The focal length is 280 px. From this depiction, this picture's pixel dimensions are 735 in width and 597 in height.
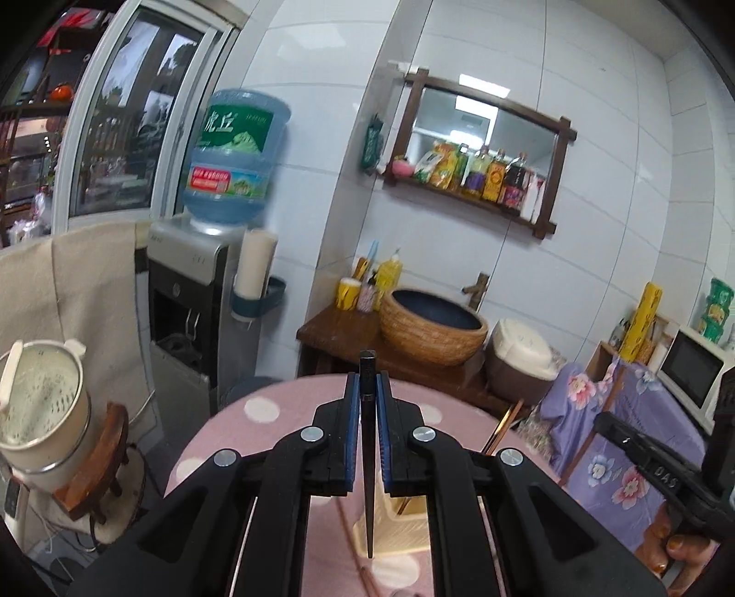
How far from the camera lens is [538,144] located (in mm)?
884

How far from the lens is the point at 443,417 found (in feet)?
2.067

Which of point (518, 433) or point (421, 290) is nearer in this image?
point (518, 433)

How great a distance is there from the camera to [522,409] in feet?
2.433

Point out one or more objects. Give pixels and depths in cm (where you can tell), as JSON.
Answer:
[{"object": "dark chopstick", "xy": [368, 459]}, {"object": "cream holder", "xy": [414, 535], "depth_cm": 25.7}]

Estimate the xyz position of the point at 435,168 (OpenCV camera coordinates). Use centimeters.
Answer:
(25.5, -53.1, 96.0)

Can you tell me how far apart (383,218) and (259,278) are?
25.75 inches

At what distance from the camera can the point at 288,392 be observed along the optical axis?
0.573 meters

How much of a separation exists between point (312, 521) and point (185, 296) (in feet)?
2.103

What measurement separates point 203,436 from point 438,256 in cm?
104.0

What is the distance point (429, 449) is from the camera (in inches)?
2.76

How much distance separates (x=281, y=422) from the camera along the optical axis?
48.8 cm

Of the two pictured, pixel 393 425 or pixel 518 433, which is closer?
pixel 393 425

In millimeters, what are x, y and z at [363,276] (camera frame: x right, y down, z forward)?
(-19, -132, 1163)

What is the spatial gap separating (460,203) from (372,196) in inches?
14.57

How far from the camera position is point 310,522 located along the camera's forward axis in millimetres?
314

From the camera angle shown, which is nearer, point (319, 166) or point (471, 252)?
point (319, 166)

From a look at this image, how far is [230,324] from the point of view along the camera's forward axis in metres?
0.754
